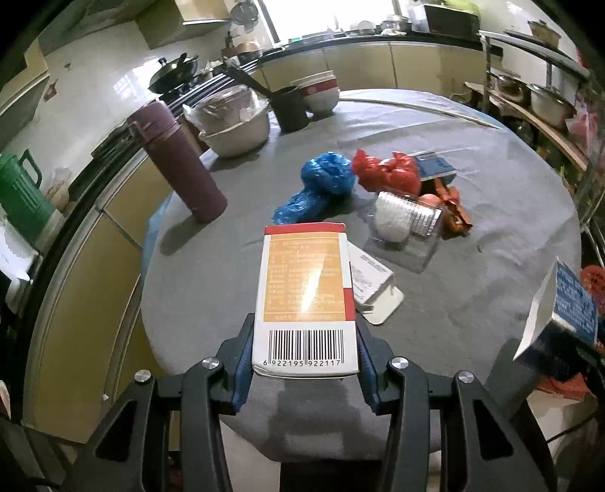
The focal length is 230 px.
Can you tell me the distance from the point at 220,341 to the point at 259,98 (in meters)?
0.507

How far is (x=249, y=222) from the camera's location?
0.338 m

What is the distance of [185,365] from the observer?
229 mm

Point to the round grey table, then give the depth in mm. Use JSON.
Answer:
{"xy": [492, 212], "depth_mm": 229}

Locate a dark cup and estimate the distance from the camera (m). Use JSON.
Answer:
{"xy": [289, 108], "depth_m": 0.452}

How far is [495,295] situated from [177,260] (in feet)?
1.423

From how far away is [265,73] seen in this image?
1177 millimetres

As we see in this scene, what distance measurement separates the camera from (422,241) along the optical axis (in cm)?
23.9

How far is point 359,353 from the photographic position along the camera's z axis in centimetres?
8.9

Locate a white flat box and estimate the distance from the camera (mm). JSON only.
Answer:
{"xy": [369, 276], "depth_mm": 215}

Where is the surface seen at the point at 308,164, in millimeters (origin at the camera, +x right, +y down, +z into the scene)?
(9, -124, 284)

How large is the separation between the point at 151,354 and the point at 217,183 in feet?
1.575

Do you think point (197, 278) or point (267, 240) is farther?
point (197, 278)

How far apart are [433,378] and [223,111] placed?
0.522 m

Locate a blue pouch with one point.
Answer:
(567, 307)

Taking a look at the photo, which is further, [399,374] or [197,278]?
[197,278]

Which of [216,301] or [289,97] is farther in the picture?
[289,97]

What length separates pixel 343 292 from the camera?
10.4cm

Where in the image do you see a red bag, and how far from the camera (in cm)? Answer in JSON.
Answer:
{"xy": [390, 172], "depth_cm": 22.4}

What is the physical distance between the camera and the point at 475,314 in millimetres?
176

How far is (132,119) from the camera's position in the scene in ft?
0.667

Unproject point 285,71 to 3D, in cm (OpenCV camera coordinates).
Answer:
(-10.8, -123.5, 115.9)

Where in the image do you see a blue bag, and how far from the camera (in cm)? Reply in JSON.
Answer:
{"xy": [321, 186], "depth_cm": 27.5}
